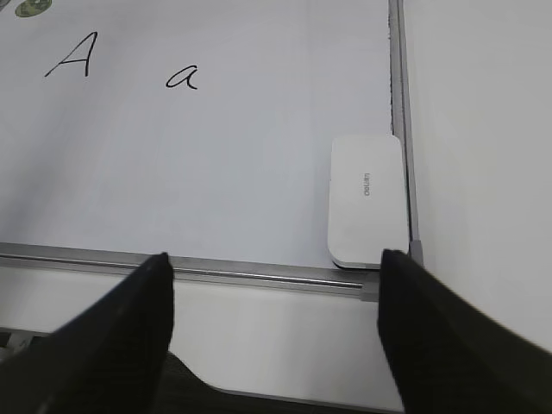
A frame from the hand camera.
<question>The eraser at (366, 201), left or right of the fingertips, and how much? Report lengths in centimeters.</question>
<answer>8.0 centimeters to the right.</answer>
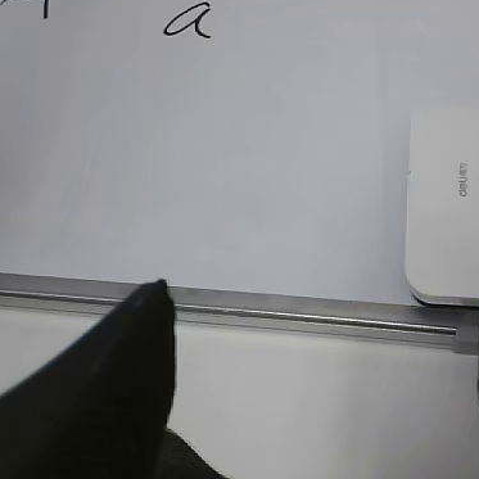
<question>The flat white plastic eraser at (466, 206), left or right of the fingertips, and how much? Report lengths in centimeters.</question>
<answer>8.2 centimeters to the right.</answer>
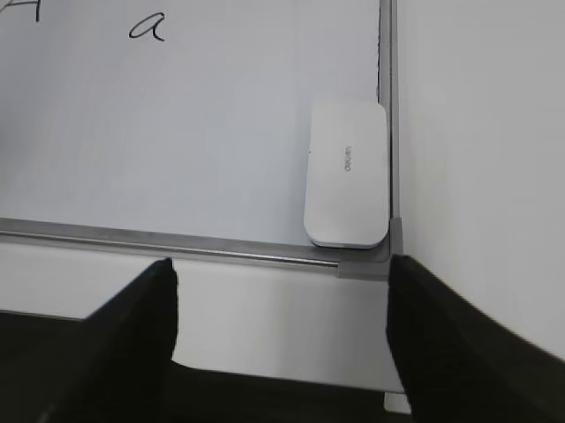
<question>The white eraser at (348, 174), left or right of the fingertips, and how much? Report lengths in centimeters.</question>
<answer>5.6 centimeters to the right.</answer>
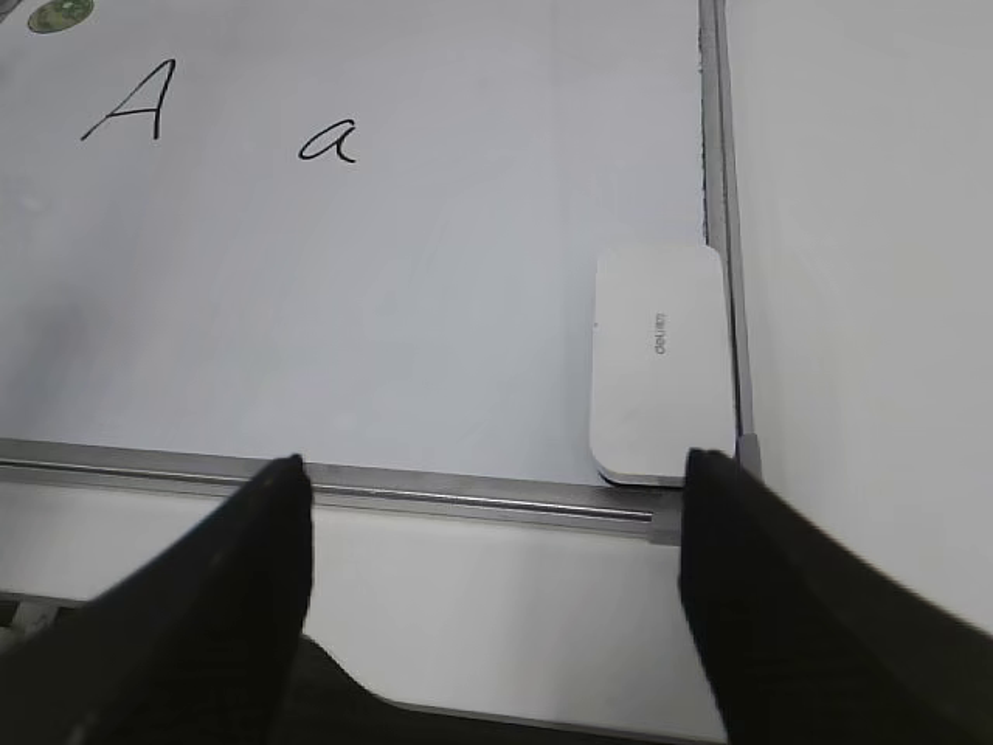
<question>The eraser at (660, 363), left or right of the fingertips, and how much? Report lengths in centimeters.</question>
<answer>8.0 centimeters to the right.</answer>
